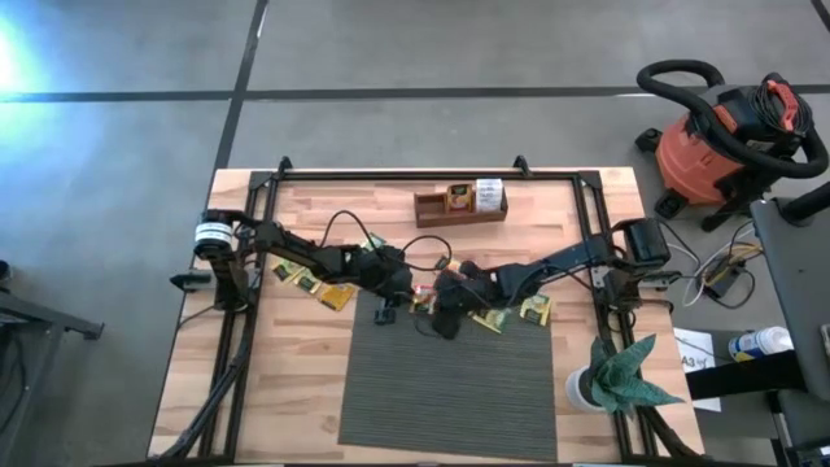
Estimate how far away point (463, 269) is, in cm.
97.0
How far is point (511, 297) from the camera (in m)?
0.798
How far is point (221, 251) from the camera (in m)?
0.693
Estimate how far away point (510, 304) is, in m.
0.804
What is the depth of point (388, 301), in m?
0.978
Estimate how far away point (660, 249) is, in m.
0.664
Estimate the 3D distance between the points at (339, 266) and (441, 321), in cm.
25.1
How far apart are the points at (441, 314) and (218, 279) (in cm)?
47.2
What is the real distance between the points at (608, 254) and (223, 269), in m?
0.699
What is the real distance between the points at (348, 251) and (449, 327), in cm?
27.8
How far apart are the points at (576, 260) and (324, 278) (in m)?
0.490
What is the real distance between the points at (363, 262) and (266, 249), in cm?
21.6
